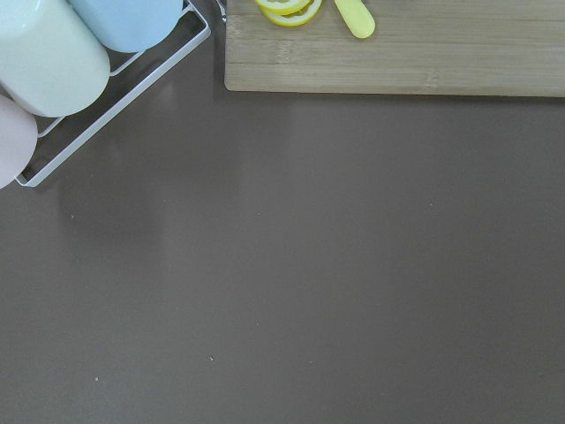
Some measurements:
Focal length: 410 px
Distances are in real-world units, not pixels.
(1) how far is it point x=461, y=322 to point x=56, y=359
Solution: 38.4 cm
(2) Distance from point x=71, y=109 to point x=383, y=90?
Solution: 26.2 cm
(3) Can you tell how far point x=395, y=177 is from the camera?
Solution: 38.4 cm
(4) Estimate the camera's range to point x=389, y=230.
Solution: 38.3 cm
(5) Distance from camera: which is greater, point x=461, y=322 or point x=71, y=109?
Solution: point x=461, y=322
